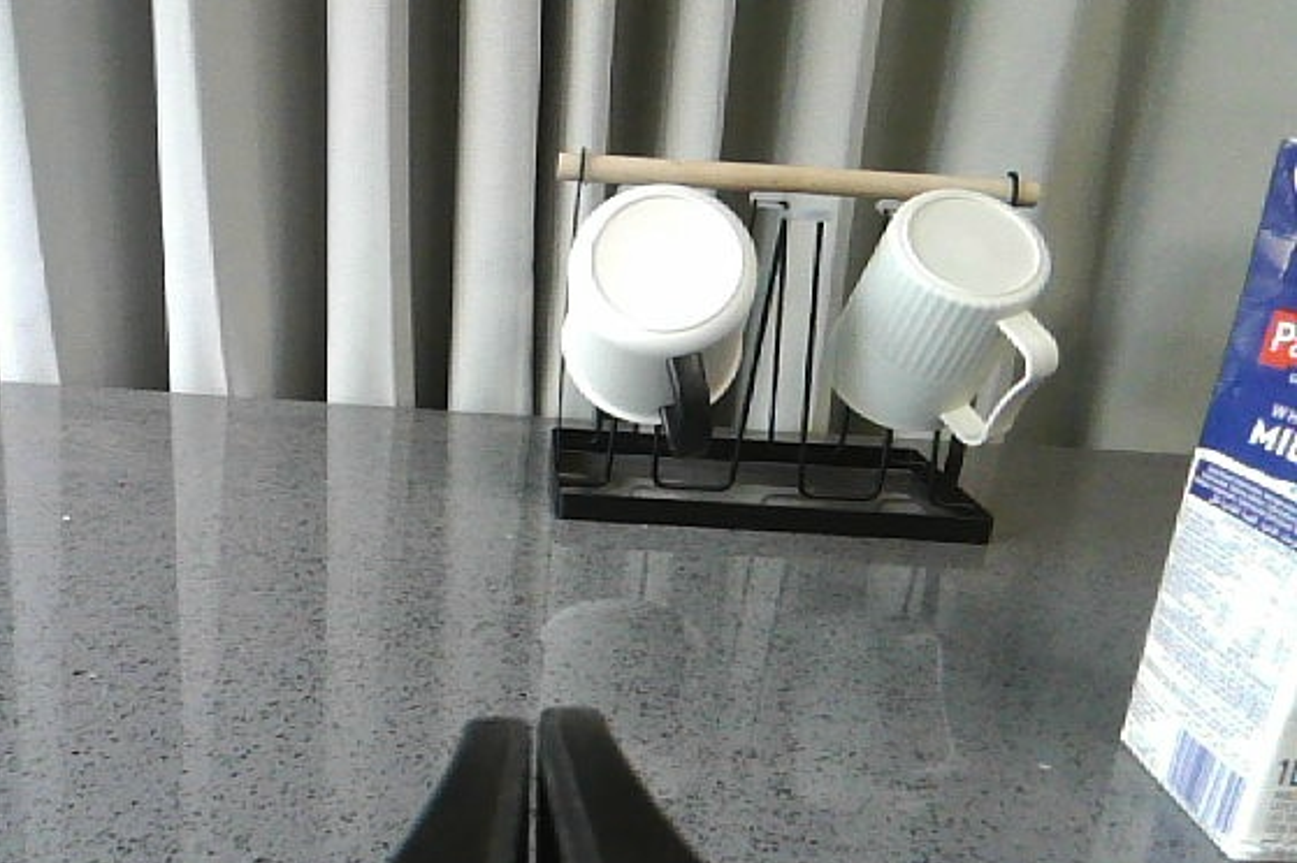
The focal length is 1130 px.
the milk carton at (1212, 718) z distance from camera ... 351 millimetres.
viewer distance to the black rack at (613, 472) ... 651 millimetres.
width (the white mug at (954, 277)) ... 99 millimetres.
